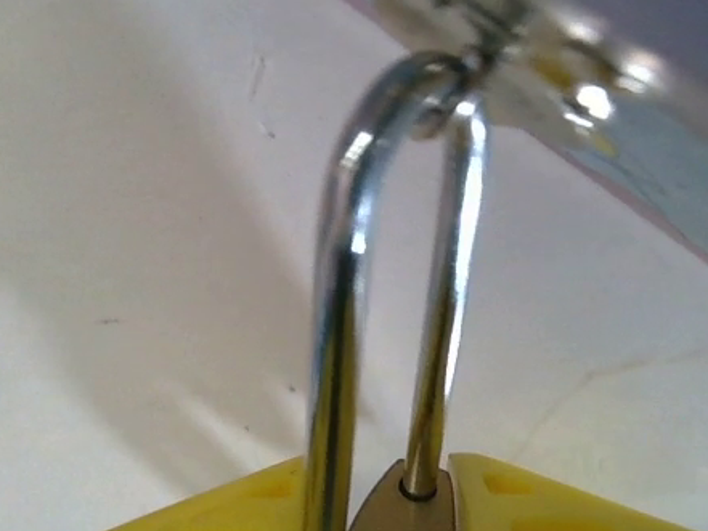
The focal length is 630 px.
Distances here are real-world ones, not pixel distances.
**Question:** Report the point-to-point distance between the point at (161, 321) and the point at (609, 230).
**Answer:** Roughly 7.7 centimeters in a straight line.

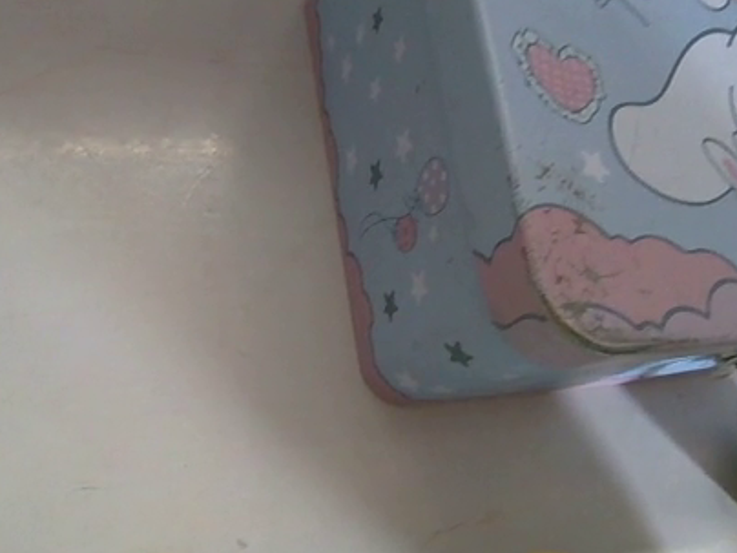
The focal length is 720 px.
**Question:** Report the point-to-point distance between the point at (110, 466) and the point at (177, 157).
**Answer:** Roughly 7.5 centimeters in a straight line.

